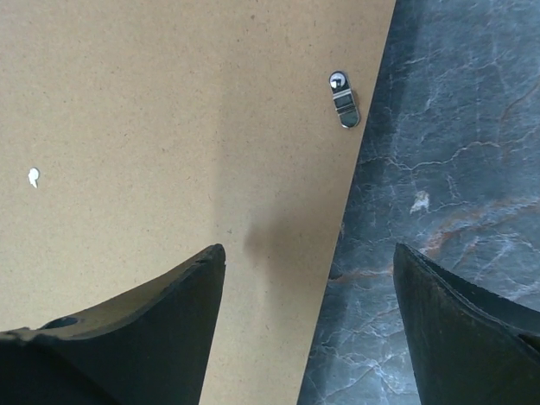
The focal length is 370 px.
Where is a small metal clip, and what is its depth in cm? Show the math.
Location: (342, 97)
Endpoints: (336, 72), (351, 127)
Span in pixels = √((351 − 336)² + (127 − 72)²) = 57 px
Physical span ≈ 2.3 cm
Distance from the camera = focal length × physical span ÷ span in pixels = 370 × 2.3 ÷ 57 = 14.9 cm
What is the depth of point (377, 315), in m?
0.180
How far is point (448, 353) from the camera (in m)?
0.089
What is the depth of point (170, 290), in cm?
9.5
